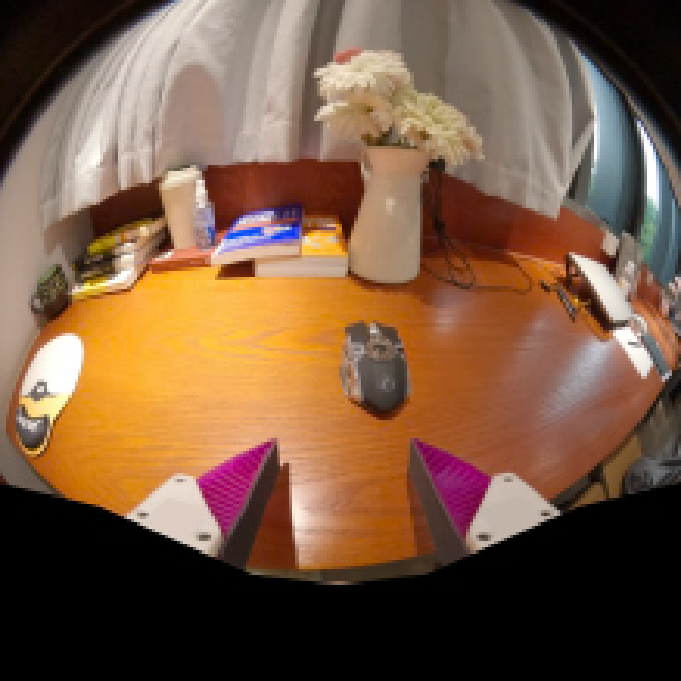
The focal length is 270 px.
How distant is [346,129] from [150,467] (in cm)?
44.2

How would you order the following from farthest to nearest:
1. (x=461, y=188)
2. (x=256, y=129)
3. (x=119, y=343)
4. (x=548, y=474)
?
(x=461, y=188) > (x=256, y=129) > (x=119, y=343) > (x=548, y=474)

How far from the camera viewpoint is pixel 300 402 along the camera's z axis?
0.856ft

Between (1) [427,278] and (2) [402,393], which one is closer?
(2) [402,393]

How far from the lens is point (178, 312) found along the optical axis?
35.0 centimetres

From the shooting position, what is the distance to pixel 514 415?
0.845 ft

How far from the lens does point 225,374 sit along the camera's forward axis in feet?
0.91

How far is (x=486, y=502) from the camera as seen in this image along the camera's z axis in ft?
0.26

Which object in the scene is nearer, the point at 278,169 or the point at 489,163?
the point at 489,163

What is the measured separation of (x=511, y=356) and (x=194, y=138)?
642mm

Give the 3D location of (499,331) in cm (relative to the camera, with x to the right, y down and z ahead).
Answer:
(24.4, -1.4, 36.8)

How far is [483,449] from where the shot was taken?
228 mm

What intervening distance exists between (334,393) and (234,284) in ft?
0.84

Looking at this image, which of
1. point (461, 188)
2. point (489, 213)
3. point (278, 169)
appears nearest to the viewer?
point (278, 169)

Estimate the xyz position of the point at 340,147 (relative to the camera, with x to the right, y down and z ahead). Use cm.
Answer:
(0.0, -33.6, 38.7)

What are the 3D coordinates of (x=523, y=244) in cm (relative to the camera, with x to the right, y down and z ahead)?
(54.5, -28.5, 63.2)

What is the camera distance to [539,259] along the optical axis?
0.66 m

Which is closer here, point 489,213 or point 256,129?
point 256,129

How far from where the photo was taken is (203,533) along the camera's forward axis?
0.06m

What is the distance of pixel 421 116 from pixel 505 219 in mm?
512

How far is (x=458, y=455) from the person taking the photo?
0.735 ft

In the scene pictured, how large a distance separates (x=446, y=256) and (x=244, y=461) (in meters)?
0.52

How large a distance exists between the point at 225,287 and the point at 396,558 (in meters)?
0.42
